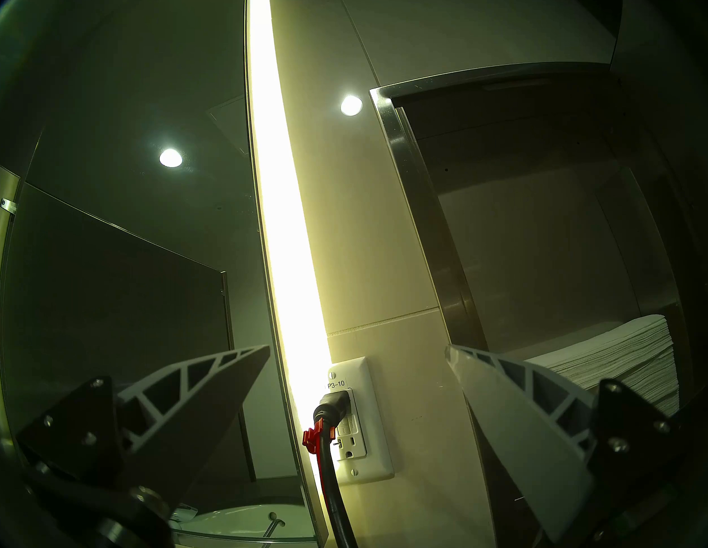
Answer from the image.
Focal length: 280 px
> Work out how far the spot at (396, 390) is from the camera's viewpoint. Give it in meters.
0.267
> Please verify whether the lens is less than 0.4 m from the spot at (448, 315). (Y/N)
Y
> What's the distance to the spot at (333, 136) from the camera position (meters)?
0.347
